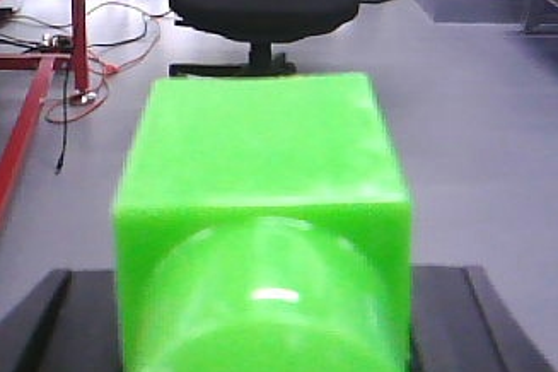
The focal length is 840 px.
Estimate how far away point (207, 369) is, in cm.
7.7
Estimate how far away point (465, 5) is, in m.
3.160
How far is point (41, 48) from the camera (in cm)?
266.0
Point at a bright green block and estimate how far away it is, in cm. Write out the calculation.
Pixel: (261, 210)
Edge pixels: (121, 306), (408, 301)
Size in the image = √((408 - 121)² + (306 - 301)²) = 287 px
True size ≈ 3.0 cm
Depth = focal length · true size / size in the image = 840 · 3.0 / 287 = 8.8 cm
